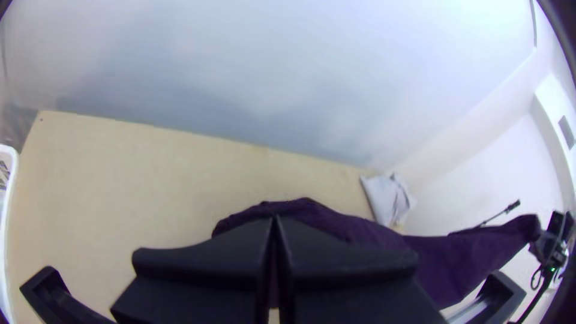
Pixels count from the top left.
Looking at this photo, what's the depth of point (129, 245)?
263 mm.
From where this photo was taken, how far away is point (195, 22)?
326 mm.
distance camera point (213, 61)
419 mm.
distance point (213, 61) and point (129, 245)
415 mm.
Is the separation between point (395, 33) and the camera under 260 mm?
No.
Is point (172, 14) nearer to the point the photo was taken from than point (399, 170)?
Yes.
